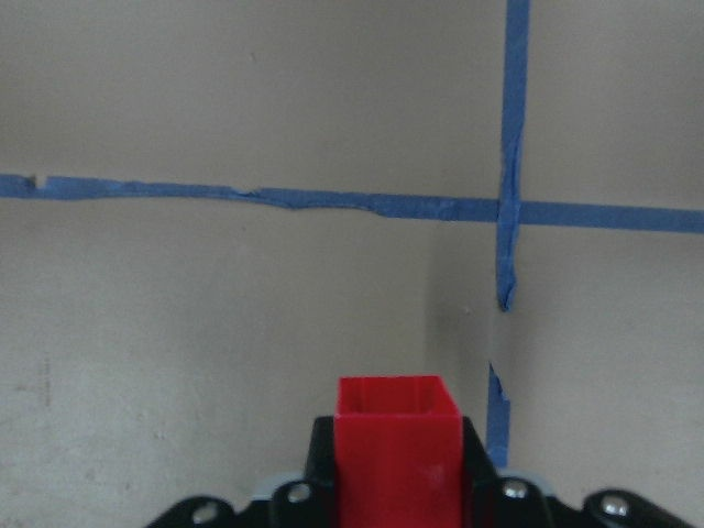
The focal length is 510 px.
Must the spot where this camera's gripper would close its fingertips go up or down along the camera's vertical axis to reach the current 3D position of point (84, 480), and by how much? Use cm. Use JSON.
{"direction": "down", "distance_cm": 3.5}

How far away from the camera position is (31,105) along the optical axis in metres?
0.214

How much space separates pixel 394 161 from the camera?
0.714ft

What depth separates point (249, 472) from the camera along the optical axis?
21.9cm

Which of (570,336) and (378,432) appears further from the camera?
(570,336)

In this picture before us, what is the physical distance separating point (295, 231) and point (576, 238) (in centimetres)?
12.1

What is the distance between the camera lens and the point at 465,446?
135 mm

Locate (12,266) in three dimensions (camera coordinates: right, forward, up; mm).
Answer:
(-145, 215, -1)

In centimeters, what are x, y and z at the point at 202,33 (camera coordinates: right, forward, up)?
(-6.4, 21.5, 9.7)

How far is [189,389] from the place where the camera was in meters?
0.218

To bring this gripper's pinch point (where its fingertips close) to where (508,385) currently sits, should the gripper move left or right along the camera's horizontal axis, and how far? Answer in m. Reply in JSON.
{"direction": "right", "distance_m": 0.055}

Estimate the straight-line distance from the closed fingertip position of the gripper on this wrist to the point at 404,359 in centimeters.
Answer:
6.2

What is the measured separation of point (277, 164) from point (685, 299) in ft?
0.609

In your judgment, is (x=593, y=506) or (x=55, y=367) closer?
(x=593, y=506)

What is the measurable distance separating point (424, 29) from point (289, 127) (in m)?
0.070

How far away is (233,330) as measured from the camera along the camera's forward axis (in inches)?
8.57

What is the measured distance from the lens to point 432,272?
219 mm

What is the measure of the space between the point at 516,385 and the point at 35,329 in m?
0.206

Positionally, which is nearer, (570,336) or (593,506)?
(593,506)

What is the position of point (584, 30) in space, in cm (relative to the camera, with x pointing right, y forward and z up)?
(9.9, 21.8, 10.0)

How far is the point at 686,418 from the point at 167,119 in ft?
0.848

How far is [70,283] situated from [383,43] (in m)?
0.167

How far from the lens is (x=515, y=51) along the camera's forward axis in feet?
0.714

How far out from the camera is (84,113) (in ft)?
0.705

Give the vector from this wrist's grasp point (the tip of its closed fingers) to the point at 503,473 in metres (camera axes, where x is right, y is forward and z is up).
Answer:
(0.050, 0.051, -0.029)
